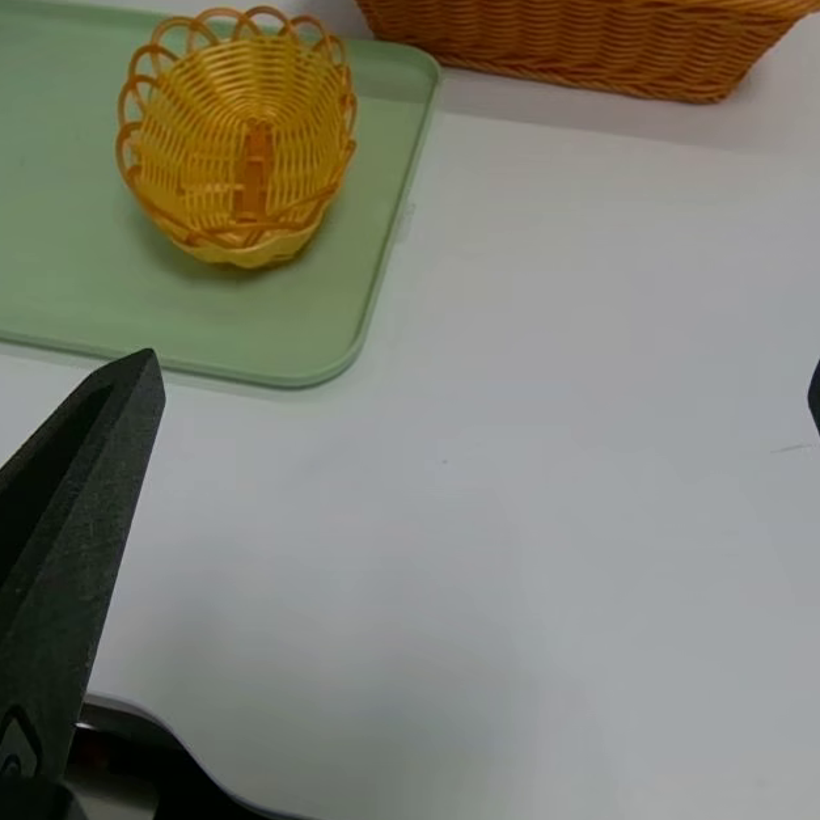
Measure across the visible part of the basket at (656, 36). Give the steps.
Real span ≈ 24.1 cm
Edge pixels: (367, 19), (797, 19)
Span in the image = 797 − 367 = 430 px
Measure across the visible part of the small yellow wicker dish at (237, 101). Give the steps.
Real span ≈ 11.5 cm
Edge pixels: (118, 133), (354, 140)
Span in the image = √((354 − 118)² + (140 − 133)²) = 236 px
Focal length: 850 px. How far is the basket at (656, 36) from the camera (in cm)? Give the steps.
Distance = focal length × real span ÷ span in the image = 850 × 24.1 ÷ 430 = 47.6 cm
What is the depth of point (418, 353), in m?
0.405
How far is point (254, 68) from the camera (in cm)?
48.6
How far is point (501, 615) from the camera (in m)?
0.332
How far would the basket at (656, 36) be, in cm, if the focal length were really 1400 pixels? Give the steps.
Distance = focal length × real span ÷ span in the image = 1400 × 24.1 ÷ 430 = 78.5 cm
